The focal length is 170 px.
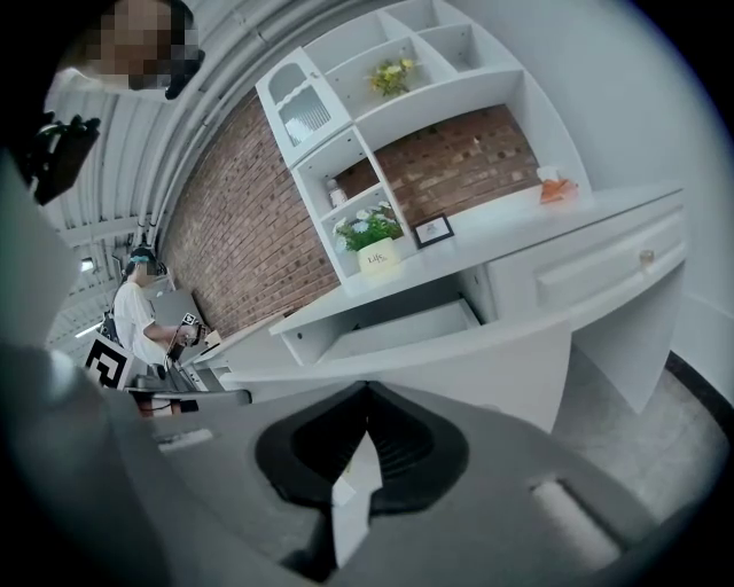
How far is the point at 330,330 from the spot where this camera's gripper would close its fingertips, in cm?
39.7

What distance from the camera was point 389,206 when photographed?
0.454 meters

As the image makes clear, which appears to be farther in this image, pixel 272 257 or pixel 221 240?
pixel 221 240

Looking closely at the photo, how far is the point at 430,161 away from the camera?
2.220ft

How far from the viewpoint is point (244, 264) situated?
3.865 feet

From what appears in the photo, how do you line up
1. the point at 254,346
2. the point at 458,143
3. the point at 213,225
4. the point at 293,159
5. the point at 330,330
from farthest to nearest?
the point at 213,225, the point at 254,346, the point at 458,143, the point at 293,159, the point at 330,330

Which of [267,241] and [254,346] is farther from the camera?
[267,241]

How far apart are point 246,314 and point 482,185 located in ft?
6.239

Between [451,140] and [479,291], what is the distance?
846mm

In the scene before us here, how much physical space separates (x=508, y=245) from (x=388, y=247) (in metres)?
0.315

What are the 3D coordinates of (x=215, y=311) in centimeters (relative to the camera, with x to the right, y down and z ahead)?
(-166.9, 19.2, 151.8)

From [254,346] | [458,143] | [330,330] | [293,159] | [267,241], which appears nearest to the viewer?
[330,330]

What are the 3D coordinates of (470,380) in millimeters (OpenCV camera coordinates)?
(64, 54, 93)

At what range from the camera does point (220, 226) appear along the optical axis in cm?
114.4

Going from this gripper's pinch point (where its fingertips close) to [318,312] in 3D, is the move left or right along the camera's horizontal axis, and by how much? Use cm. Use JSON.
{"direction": "left", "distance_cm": 7.7}

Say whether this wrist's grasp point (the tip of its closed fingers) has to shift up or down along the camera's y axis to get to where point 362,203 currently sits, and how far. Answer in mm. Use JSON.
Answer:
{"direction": "up", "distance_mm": 381}

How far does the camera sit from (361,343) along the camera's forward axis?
445 millimetres

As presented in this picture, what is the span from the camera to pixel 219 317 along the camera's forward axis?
151.6 cm

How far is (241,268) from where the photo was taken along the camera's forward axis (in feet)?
3.953

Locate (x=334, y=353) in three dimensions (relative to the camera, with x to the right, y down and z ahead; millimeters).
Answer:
(-85, 150, 414)

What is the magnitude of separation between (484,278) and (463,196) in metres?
0.720

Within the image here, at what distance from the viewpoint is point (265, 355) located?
0.841 metres

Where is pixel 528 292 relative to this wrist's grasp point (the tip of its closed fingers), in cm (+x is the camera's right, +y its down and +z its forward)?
(20.6, -5.4, 6.4)

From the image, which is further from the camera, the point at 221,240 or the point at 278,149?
the point at 221,240

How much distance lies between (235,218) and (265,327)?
0.897m

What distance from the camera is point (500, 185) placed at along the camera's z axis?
24.47 inches

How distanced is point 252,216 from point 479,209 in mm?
1365
